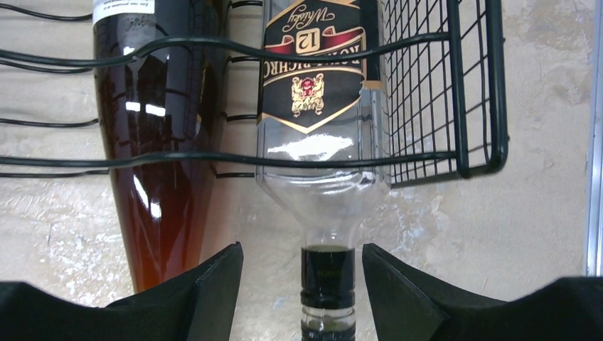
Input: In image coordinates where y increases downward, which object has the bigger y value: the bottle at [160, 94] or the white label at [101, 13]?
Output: the bottle
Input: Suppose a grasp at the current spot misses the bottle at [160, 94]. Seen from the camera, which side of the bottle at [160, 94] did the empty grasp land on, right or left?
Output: right
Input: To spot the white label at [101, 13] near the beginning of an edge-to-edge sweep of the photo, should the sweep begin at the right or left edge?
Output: left
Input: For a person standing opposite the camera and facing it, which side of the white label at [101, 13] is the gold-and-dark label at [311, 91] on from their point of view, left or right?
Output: left
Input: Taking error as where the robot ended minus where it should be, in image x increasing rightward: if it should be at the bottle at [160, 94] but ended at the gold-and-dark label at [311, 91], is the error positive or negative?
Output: positive
